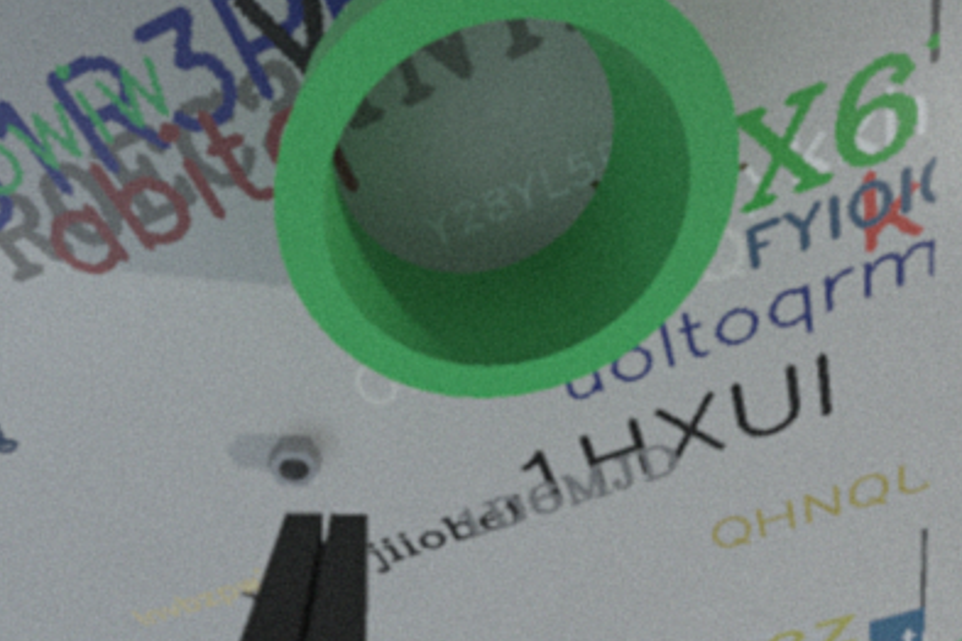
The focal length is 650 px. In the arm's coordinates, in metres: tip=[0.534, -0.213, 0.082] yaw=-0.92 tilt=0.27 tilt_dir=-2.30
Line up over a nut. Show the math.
Nut: pixel (294, 470)
Where the gripper would land: (343, 254)
Gap right in the image ≈ -0.019 m
Gap up in the image ≈ -0.083 m
Image right, in the arm's axes = (cos(yaw), sin(yaw)) = (cos(-0.92), sin(-0.92)) = (0.606, -0.796)
Image up, in the arm's axes = (-sin(yaw), cos(yaw)) = (0.796, 0.606)
Move = gap right · image right + gap up · image up = -0.019 · (0.606, -0.796) + (-0.083) · (0.796, 0.606) = (-0.078, -0.035) m
Target = tip + move = (0.534, -0.213) + (-0.078, -0.035) = (0.456, -0.248) m
Length of the move = √((-0.078)² + (-0.035)²) = 0.085 m
Already lined up (within 0.02 m)? 0.085 ≥ 0.02, so no
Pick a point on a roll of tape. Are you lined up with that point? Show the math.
Roll of tape: pixel (588, 265)
Where the gripper would land: (343, 254)
Gap right in the image ≈ 0.065 m
Gap up in the image ≈ 0.007 m
Image right, in the arm's axes = (cos(yaw), sin(yaw)) = (cos(-0.92), sin(-0.92)) = (0.606, -0.796)
Image up, in the arm's axes = (-sin(yaw), cos(yaw)) = (0.796, 0.606)
Move = gap right · image right + gap up · image up = 0.065 · (0.606, -0.796) + 0.007 · (0.796, 0.606) = (0.045, -0.047) m
Target = tip + move = (0.534, -0.213) + (0.045, -0.047) = (0.579, -0.260) m
Length of the move = √(0.045² + (-0.047)²) = 0.065 m
Lined up (within 0.02 m)? 0.065 ≥ 0.02, so no
